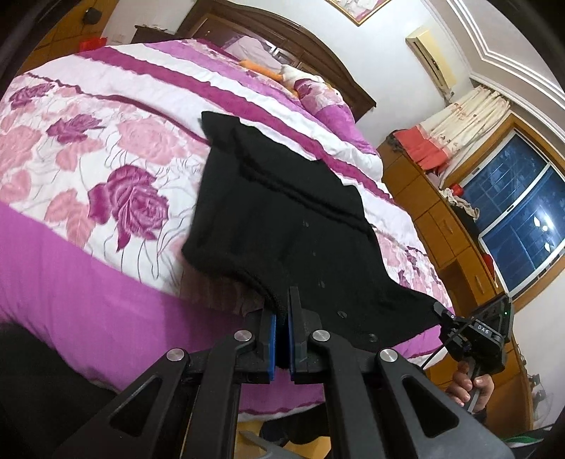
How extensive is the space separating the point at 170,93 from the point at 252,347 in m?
0.532

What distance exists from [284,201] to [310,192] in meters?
0.073

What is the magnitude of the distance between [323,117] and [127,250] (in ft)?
3.987

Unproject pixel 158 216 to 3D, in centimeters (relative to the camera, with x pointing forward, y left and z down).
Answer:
(19.3, 12.4, -2.1)

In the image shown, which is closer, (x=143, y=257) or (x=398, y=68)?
(x=143, y=257)

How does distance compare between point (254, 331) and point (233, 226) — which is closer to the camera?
point (254, 331)

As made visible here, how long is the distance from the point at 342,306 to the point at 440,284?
0.754 metres

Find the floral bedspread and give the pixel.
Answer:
[89,158]

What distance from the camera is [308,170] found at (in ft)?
1.510

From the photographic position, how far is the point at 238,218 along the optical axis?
0.264 meters

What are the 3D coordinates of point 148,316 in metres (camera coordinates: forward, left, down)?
(0.138, 0.105, 0.063)

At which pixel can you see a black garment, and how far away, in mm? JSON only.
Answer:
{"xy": [283, 219], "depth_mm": 321}

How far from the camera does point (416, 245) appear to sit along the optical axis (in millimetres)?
818

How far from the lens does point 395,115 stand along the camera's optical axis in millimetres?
2052

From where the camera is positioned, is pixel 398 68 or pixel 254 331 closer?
pixel 254 331

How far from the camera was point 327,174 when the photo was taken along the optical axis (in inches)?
20.98

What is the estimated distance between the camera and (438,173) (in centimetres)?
185.0

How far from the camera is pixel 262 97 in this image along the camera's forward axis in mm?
717

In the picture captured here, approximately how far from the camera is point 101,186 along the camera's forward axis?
160 mm
